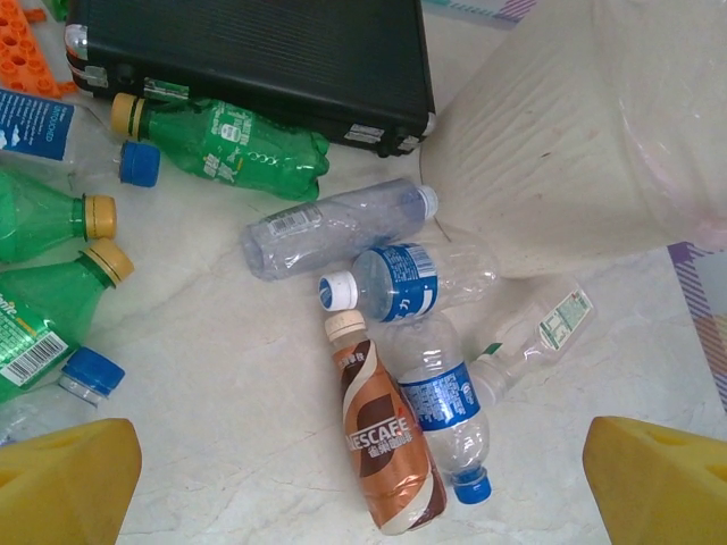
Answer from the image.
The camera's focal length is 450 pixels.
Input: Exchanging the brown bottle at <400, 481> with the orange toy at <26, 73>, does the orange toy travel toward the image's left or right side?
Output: right
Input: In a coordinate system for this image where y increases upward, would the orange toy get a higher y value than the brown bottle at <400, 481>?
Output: yes
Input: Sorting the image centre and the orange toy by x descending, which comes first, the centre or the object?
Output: the centre
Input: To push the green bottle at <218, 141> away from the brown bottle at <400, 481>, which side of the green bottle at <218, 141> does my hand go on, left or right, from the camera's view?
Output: right
